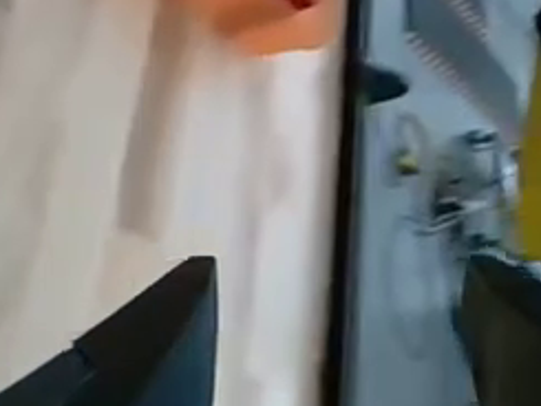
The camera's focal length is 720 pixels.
| the surface at (45, 237) distance to camera (cm) | 36.7 |
| the surface at (157, 184) vs the surface at (387, 340) nearer camera | surface at (157, 184) |
| the surface at (493, 164) depth from viewpoint (cm) | 353.4 |
| the surface at (484, 157) distance to camera (cm) | 355.1 |
